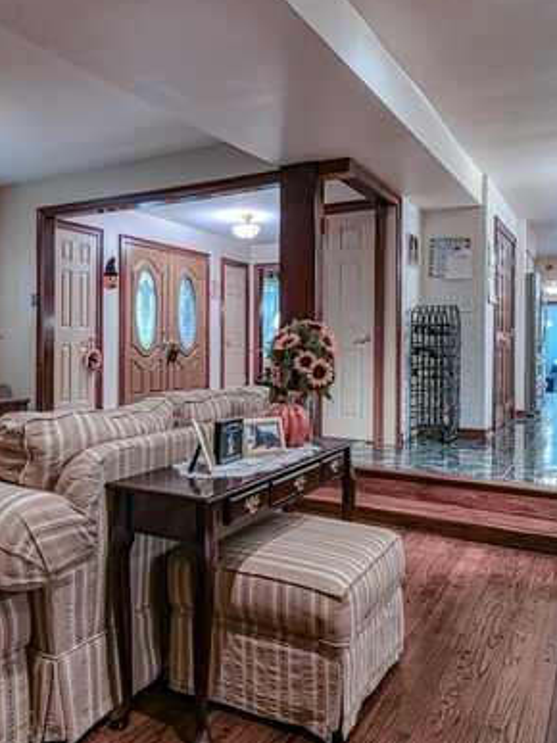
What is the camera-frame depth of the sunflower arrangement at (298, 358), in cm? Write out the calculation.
Edge pixels: (302, 319), (302, 396)
Real span across the line of sight: about 30.1 cm
Span in the image = 396 - 319 = 77 px
Focal length: about 620 px
Depth = focal length * real span / span in the image = 620 * 30.1 / 77 = 242.4 cm
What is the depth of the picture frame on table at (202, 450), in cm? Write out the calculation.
Edge pixels: (197, 419), (194, 473)
Real span across the line of sight: about 16.8 cm
Span in the image = sqrt((197 - 194)^2 + (473 - 419)^2) = 54 px
Depth = focal length * real span / span in the image = 620 * 16.8 / 54 = 192.9 cm
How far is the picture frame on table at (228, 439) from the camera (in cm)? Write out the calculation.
Edge pixels: (228, 419), (228, 463)
Real span across the line of sight: about 14.4 cm
Span in the image = 463 - 419 = 44 px
Depth = focal length * real span / span in the image = 620 * 14.4 / 44 = 202.9 cm
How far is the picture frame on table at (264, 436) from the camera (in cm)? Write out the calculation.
Edge pixels: (243, 436), (284, 436)
Real span across the line of sight: about 14.3 cm
Span in the image = 284 - 243 = 41 px
Depth = focal length * real span / span in the image = 620 * 14.3 / 41 = 216.2 cm
